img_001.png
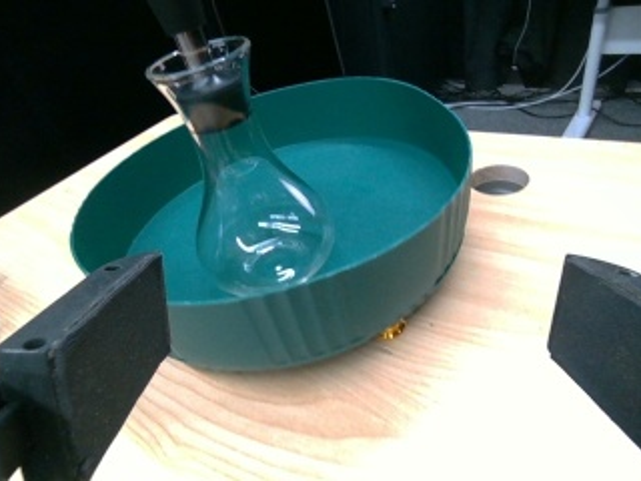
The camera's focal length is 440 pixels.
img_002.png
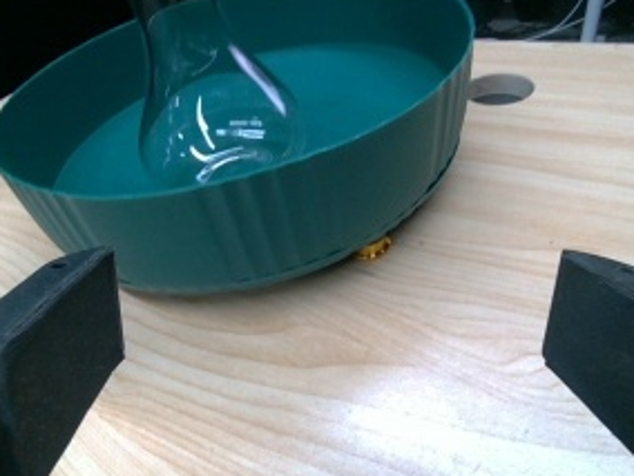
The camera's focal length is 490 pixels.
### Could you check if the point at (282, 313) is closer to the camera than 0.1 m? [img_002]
No.

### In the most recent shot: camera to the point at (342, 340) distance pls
About 0.227 m.

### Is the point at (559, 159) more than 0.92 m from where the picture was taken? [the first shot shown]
No.

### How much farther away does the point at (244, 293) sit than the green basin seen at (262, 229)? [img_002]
About 0.061 m.

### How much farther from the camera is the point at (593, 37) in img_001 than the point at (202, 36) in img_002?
1.229 m.

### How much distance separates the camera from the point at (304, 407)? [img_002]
About 0.205 m.

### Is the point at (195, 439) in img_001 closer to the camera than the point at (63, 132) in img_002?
Yes.

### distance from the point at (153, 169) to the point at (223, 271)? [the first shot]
About 0.181 m.

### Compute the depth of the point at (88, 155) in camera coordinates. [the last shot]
About 0.342 m.

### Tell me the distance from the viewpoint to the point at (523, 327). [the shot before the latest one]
About 0.261 m.

